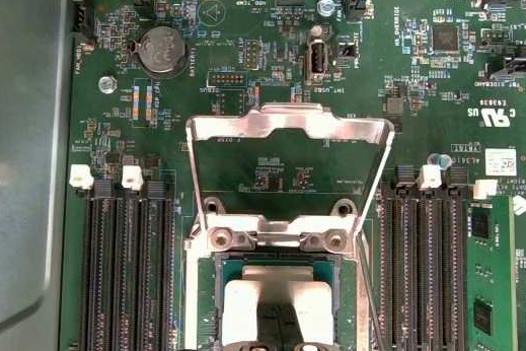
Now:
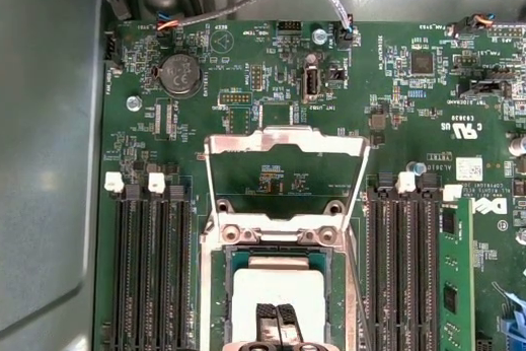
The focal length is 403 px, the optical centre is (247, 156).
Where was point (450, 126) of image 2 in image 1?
[478, 112]
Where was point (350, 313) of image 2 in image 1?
[362, 332]
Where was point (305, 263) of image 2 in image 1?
[309, 273]
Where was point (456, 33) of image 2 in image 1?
[485, 4]
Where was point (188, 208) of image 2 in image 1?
[170, 208]
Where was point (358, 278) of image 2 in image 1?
[371, 290]
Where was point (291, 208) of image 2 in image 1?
[293, 208]
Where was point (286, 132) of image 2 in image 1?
[289, 112]
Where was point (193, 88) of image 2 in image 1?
[177, 67]
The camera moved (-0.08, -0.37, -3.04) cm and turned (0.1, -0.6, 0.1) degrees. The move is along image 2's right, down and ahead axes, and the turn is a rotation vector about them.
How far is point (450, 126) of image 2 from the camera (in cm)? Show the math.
Match in image 1: (478, 112)
Lens distortion: small
With the camera's turn undone = (478, 112) rotated by (-0.1, 0.6, -0.1) degrees = (484, 112)
Parallax in x = 484 − 450 = 34 px
Pixels from centre = 484 − 247 = 237 px
Depth = (focal length × move right − pixels from centre × move ahead) / parallax = (403 × (-0.08) − 237 × (-3.04)) / 34 = (-32.24 − (-720.48)) / 34 = 688.24 / 34 = 20.2 cm
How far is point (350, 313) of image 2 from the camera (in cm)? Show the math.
Match in image 1: (362, 332)
Lens distortion: small
With the camera's turn undone = (362, 332) rotated by (-0.1, 0.6, -0.1) degrees = (367, 333)
Parallax in y = 333 − 313 = 20 px
Pixels from centre = 333 − 156 = 177 px
Depth = (focal length × move down − pixels from centre × move ahead) / parallax = (403 × (-0.37) − 177 × (-3.04)) / 20 = (-149.11 − (-538.08)) / 20 = 388.97 / 20 = 19.4 cm
